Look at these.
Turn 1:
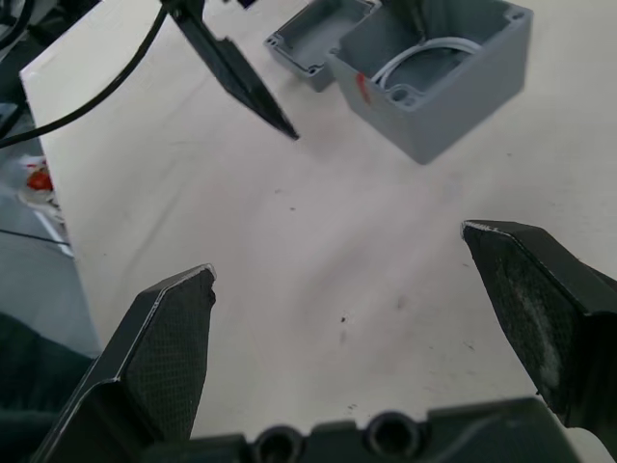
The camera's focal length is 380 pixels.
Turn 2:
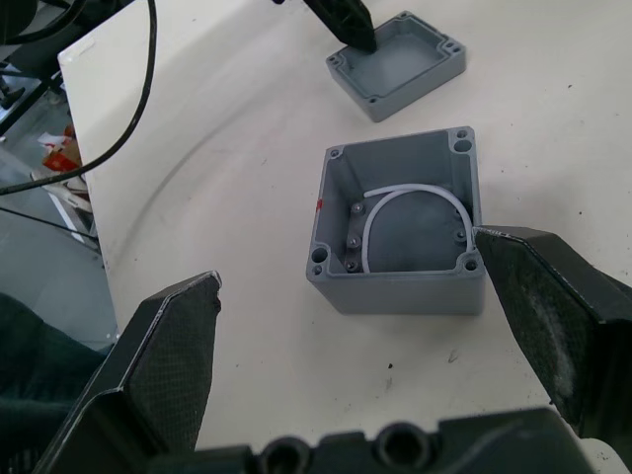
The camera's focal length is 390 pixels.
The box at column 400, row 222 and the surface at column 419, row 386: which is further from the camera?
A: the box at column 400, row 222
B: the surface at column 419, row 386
A
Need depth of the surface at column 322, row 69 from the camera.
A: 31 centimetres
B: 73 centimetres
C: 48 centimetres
A
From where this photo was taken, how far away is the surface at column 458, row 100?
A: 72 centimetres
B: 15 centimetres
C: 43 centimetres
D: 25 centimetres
D
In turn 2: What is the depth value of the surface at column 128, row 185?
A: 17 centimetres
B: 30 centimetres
B
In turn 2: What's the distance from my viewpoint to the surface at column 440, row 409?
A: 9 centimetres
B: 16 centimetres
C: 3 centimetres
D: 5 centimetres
B
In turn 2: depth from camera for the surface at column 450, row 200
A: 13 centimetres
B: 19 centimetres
B
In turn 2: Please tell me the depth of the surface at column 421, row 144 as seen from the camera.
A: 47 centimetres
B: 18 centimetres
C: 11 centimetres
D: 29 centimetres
B
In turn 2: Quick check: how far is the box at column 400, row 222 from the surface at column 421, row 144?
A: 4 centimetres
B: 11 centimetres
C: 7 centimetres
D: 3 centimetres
A
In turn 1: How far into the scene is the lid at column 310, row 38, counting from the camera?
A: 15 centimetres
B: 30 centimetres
B
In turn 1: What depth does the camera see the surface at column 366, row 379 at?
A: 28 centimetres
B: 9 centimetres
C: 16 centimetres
C
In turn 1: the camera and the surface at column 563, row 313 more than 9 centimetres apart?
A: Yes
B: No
B
